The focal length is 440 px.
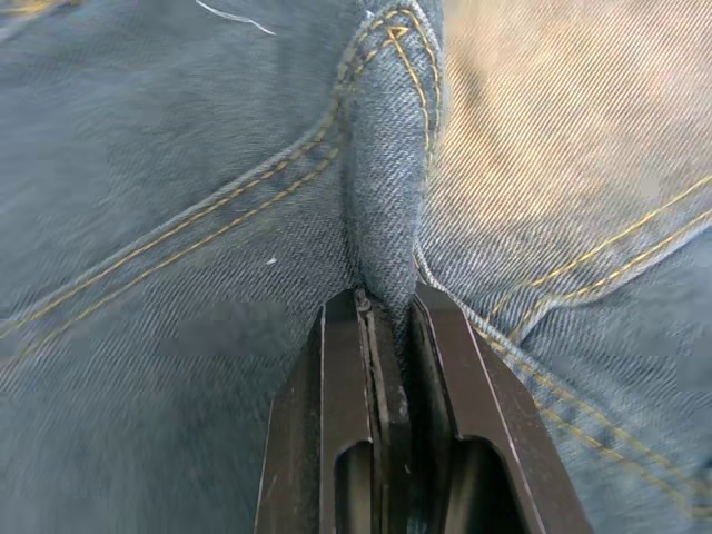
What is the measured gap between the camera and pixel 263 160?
0.113 metres

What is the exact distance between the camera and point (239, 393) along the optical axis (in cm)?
10.0

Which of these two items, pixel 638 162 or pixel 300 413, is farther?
pixel 638 162

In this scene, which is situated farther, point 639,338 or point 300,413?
point 639,338

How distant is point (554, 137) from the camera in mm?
114

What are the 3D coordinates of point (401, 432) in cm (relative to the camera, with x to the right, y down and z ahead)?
(0.7, 2.4, 6.2)

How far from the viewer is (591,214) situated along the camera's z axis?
0.109m

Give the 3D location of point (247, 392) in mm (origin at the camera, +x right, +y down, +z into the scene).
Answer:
(-25, 30, 100)

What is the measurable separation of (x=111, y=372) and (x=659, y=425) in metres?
0.128

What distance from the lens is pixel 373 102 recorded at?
88mm

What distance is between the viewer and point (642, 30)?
0.124m

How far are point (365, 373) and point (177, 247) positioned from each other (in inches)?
2.68

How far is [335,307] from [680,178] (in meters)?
0.100

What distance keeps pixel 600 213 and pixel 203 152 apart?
0.343 feet

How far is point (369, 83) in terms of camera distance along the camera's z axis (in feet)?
0.292

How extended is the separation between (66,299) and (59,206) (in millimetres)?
27

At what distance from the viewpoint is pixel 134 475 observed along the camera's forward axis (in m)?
0.093

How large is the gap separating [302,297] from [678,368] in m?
0.089

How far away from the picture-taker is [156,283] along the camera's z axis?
0.357 feet

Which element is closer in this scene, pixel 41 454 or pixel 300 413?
pixel 300 413

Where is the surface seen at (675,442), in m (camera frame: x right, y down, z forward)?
(0.072, 0.040, 0.097)
